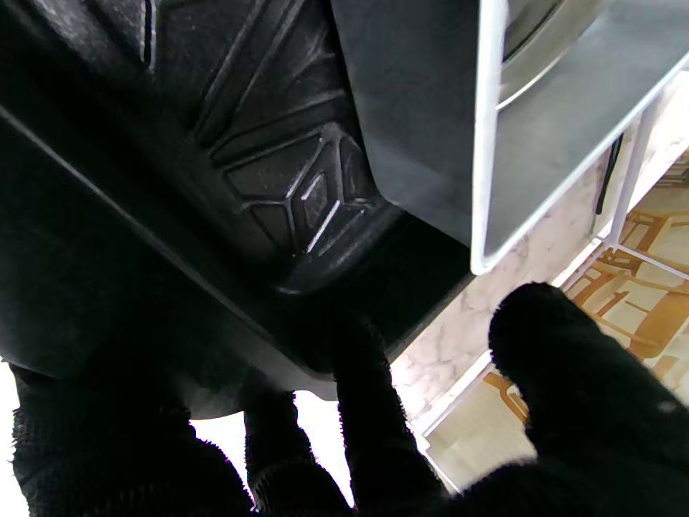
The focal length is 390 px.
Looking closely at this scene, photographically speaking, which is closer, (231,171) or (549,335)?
(549,335)

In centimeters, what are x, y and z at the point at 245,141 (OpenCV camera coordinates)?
(-3.2, -3.8, 12.4)

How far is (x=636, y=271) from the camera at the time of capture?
0.836 meters

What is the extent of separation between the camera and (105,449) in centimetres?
6.7

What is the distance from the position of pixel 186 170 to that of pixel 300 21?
0.057 meters

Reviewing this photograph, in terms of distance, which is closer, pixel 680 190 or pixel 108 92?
pixel 108 92

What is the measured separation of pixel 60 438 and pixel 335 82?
0.405 ft

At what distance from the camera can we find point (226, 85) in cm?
11.2

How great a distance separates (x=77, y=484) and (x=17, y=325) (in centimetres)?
3.1

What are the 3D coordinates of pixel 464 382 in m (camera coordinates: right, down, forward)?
(0.160, 0.167, 0.545)

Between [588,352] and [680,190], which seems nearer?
[588,352]

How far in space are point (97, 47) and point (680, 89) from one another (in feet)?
2.008

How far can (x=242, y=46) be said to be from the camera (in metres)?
0.110

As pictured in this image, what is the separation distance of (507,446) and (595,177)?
1.648 ft

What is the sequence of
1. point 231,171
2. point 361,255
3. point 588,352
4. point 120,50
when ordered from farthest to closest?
point 361,255 > point 231,171 > point 120,50 > point 588,352

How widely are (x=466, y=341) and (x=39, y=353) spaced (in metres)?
0.450

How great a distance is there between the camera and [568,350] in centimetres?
7.1

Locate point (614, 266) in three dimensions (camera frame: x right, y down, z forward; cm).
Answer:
(55.3, 1.6, 86.3)

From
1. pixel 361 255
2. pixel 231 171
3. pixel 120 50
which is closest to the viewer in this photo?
pixel 120 50

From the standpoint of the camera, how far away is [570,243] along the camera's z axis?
0.520 meters

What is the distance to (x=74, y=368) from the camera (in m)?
0.076

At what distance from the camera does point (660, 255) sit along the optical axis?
83.5 centimetres

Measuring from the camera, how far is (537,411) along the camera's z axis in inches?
2.75
